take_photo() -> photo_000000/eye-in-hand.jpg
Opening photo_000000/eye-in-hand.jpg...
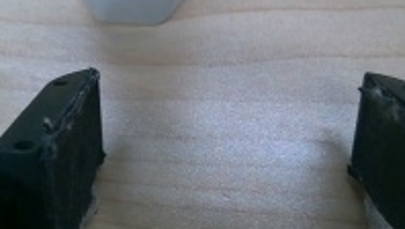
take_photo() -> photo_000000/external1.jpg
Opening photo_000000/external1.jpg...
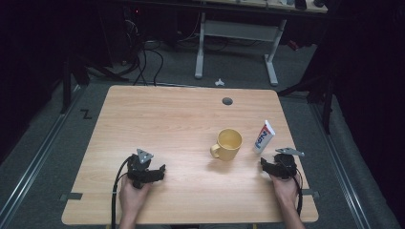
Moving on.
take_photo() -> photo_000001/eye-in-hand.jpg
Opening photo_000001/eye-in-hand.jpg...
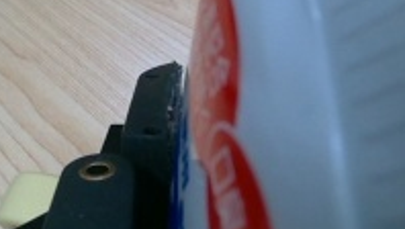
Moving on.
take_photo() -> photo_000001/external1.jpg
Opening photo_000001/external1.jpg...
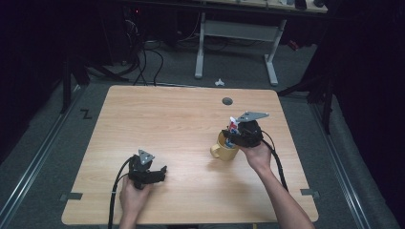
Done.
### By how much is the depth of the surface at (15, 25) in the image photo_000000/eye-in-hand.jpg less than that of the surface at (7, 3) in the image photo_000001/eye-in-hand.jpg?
169 mm.

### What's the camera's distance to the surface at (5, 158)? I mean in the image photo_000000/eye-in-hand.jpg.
63 mm.

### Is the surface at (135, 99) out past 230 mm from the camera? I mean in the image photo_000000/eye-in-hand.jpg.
No.

